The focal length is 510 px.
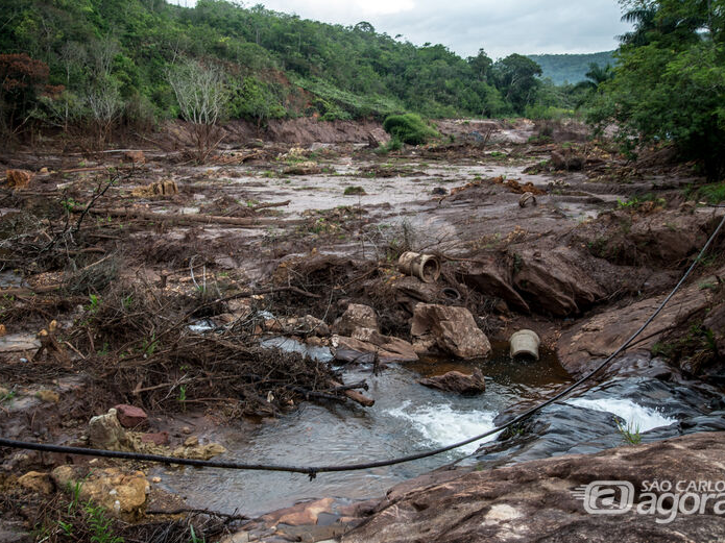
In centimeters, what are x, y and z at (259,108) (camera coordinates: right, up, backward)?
(-821, 1292, -4017)

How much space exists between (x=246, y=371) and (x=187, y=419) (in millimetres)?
869

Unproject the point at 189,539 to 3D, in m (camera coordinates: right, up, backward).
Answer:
(-1.05, -1.62, -3.06)

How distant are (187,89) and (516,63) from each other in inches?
2138

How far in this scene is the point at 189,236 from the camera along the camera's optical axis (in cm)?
1171

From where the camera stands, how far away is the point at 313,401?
18.6 feet

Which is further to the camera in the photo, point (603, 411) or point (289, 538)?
point (603, 411)

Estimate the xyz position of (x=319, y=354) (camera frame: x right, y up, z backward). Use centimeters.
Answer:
(-59, -114, -695)

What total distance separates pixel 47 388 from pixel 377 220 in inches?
395

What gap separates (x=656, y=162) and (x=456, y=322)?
52.6 ft

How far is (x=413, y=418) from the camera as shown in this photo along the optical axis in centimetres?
553

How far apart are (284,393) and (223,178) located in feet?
59.7

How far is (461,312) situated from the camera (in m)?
7.51

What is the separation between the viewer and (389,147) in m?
37.1

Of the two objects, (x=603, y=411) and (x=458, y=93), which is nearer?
(x=603, y=411)

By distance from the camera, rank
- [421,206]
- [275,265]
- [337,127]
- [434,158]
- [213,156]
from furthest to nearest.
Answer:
[337,127] > [434,158] > [213,156] > [421,206] > [275,265]

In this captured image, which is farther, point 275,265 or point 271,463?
point 275,265

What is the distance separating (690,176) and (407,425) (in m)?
15.0

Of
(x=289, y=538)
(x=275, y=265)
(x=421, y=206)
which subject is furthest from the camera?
(x=421, y=206)

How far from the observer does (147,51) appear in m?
38.0

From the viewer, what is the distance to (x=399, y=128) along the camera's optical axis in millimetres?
41542

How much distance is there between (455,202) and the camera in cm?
1577

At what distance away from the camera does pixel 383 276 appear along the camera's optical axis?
8.98 m
